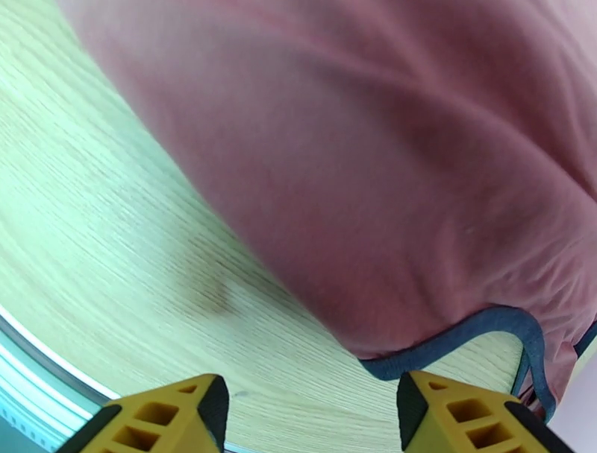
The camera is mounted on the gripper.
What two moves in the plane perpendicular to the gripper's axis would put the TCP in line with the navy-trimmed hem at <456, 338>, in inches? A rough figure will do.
right: 3 inches / down: 1 inch
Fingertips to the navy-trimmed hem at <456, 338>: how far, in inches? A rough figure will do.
3 inches
